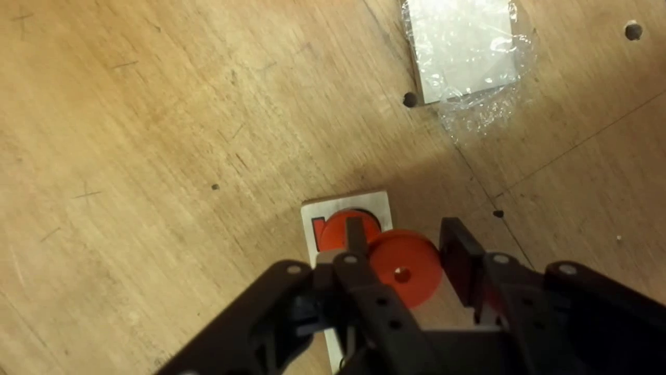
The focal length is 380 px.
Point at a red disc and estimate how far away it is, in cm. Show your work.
Location: (406, 266)
Edges: (379, 235), (435, 290)
Span in the image = √((435 − 379)² + (290 − 235)²) = 78 px
True span ≈ 3.2 cm
Distance from the camera = focal length × true span ÷ span in the image = 380 × 3.2 ÷ 78 = 15.6 cm
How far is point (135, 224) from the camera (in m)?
0.247
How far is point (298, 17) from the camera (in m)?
0.226
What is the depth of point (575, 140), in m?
0.232
